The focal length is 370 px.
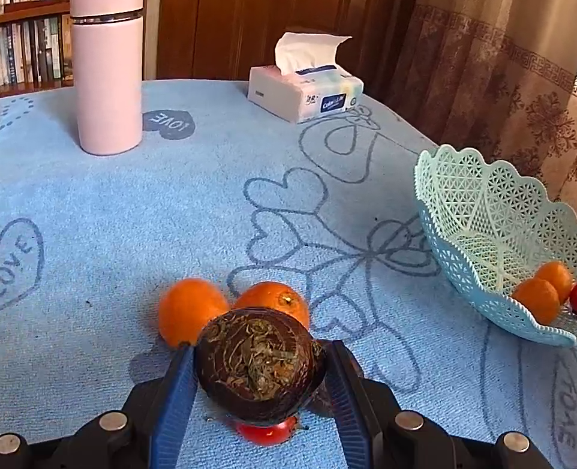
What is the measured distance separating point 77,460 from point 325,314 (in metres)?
0.172

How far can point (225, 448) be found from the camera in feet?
0.468

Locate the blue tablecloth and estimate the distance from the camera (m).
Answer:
(84, 280), 0.196 m

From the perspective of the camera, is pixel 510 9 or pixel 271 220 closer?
pixel 271 220

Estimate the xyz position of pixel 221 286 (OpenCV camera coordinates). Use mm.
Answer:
(-40, 31, 216)

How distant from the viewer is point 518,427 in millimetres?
169

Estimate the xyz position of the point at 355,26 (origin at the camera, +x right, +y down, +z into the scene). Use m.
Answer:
(0.236, -0.703, 1.095)

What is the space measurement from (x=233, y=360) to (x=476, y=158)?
12.52 inches

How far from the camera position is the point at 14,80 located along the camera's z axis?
89.1 cm

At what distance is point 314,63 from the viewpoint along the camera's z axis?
1.454 ft

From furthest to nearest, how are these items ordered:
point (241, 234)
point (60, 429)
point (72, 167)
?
point (72, 167) → point (241, 234) → point (60, 429)

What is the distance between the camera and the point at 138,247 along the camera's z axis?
0.741ft

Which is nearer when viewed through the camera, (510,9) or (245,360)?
(245,360)

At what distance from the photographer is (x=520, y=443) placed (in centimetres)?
6.1

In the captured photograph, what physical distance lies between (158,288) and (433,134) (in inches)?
35.54

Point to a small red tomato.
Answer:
(264, 432)

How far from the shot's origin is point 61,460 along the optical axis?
0.059 metres

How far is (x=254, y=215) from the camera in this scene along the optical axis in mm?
272

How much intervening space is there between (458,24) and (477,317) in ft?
2.747
